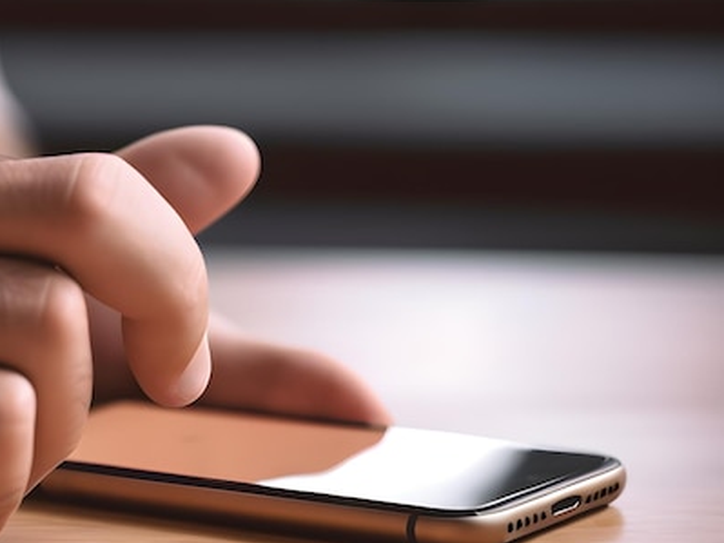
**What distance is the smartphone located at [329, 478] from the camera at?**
~0.438 metres.

